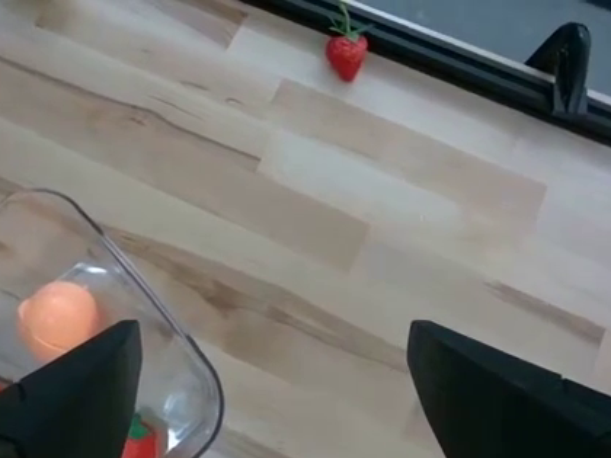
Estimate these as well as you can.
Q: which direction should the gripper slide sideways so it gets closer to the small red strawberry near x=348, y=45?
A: right
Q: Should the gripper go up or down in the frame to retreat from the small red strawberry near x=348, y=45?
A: down
